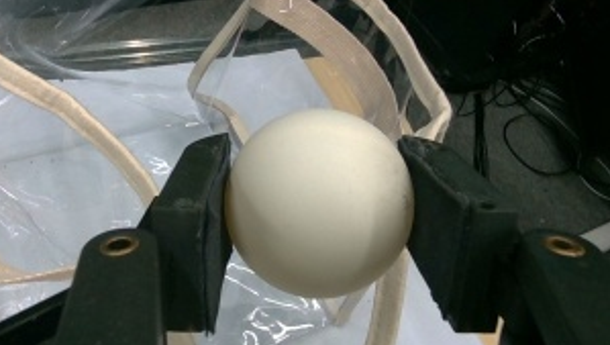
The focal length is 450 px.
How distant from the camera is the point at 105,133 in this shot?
15.7cm

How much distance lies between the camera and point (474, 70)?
1535mm

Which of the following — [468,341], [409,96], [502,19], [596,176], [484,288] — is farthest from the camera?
[596,176]

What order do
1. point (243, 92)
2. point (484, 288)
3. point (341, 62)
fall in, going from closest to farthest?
point (484, 288), point (341, 62), point (243, 92)

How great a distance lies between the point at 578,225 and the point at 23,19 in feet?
5.120

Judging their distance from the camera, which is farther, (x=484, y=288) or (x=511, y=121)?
(x=511, y=121)

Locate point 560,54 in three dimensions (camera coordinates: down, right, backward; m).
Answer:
(-0.456, 0.975, -1.724)

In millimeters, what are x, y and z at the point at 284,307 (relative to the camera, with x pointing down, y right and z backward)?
(98, -15, -330)

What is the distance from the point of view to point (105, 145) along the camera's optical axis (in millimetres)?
159

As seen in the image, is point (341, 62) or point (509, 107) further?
point (509, 107)

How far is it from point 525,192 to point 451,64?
49.8 centimetres

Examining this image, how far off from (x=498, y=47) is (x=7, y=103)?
1545 mm

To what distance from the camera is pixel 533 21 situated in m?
1.605

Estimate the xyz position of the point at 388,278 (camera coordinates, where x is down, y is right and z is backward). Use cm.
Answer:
(3.8, 3.0, -16.7)

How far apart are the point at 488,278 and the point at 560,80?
78.41 inches

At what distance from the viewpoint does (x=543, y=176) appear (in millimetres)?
1483

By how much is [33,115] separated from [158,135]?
0.328 feet

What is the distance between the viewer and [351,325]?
33.9cm

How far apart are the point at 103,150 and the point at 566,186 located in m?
1.618

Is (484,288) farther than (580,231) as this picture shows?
No

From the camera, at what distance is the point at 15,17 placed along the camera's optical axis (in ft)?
0.721

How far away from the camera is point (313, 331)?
32.7 cm

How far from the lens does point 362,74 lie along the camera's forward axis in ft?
0.930
